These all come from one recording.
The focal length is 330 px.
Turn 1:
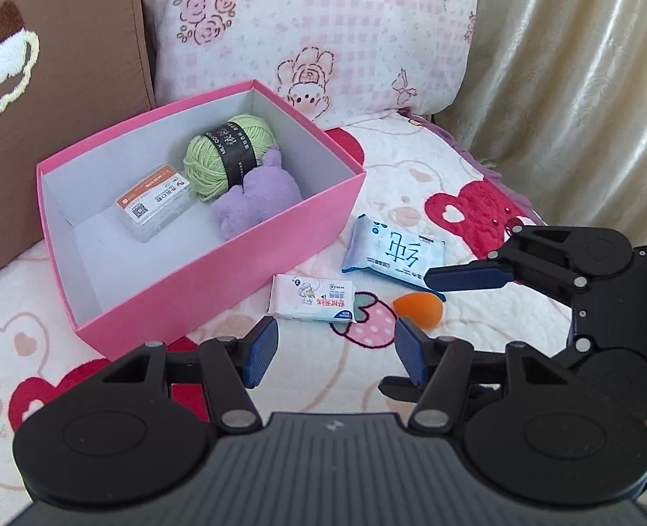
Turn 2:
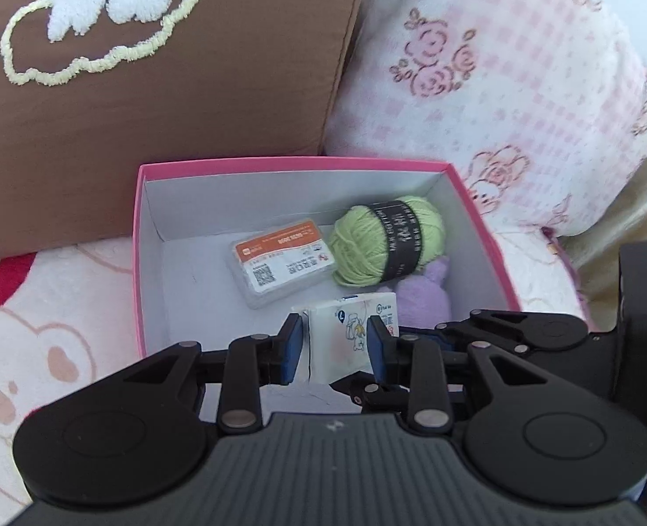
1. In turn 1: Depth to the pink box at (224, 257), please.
242 millimetres
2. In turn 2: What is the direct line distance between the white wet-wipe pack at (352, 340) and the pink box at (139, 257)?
138 millimetres
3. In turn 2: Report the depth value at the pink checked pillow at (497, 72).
233 millimetres
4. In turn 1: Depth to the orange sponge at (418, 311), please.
330 millimetres
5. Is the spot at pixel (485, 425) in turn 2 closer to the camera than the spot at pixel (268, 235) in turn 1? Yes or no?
yes
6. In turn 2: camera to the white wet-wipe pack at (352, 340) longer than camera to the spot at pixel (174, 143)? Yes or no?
no
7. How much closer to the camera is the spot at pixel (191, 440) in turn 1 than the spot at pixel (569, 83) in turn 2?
195 millimetres
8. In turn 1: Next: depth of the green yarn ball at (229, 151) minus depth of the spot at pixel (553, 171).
-287 millimetres
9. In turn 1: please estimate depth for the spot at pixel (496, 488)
39 millimetres
